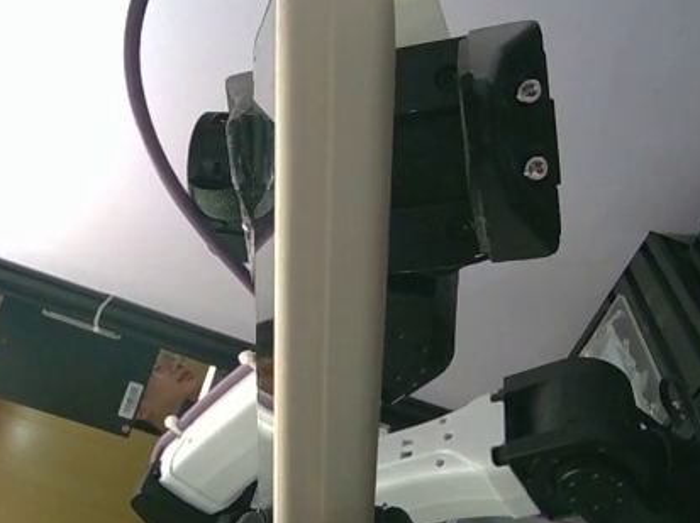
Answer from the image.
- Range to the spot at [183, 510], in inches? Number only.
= 17.1
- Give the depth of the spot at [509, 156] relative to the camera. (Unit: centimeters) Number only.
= 19.6
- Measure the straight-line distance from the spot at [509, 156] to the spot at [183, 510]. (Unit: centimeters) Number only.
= 34.8
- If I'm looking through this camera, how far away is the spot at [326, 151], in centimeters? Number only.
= 6.7
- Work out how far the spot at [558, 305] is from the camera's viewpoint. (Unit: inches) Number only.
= 28.5
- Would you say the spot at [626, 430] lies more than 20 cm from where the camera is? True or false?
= True
